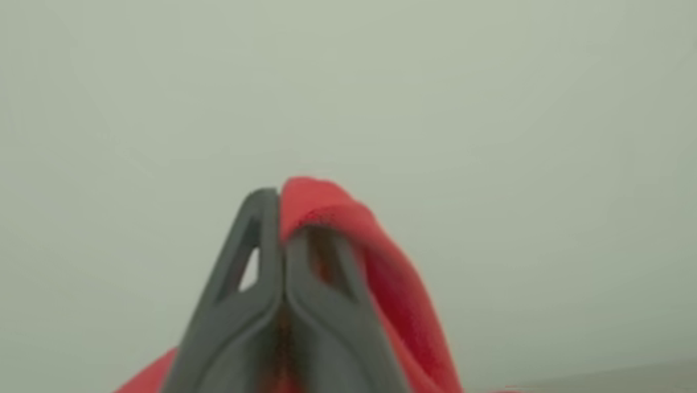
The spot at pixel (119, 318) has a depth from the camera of 0.827 m.
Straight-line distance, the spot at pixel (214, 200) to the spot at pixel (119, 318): 0.208 m.
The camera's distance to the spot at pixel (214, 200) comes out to 0.807 m.
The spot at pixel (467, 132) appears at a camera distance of 0.814 m.
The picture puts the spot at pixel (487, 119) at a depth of 0.812 m.
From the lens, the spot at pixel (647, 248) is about 0.863 m away.
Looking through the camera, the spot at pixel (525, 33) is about 0.793 m away.
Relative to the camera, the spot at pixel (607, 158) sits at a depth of 0.833 m.
